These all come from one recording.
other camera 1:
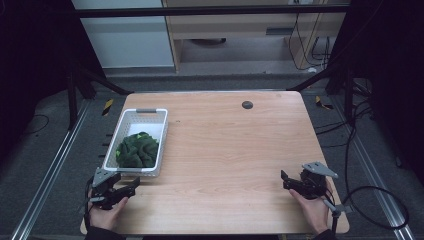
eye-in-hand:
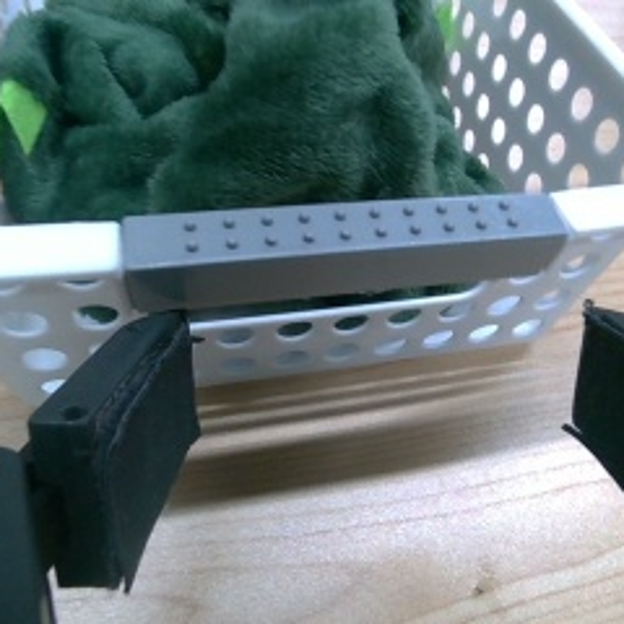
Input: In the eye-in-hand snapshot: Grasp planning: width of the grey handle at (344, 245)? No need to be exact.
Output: roughly 16 millimeters
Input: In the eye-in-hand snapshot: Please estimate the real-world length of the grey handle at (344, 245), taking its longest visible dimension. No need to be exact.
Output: roughly 81 millimeters
